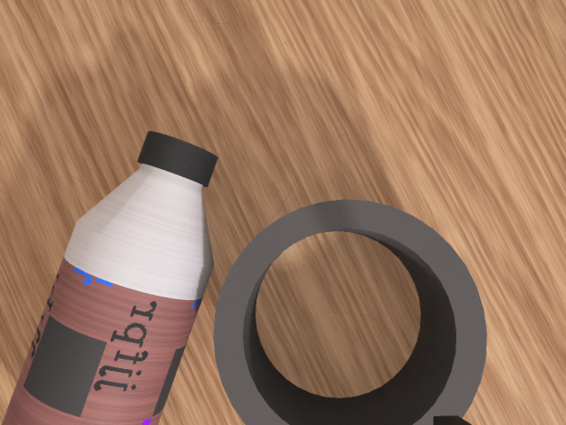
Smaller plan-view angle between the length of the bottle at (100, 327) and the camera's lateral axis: 71°
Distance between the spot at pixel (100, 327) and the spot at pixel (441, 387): 12 cm
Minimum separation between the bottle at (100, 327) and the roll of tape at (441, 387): 1 cm
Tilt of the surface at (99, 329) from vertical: 84°
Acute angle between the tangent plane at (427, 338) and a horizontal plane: 90°
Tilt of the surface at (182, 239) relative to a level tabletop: 52°
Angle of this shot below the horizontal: 86°
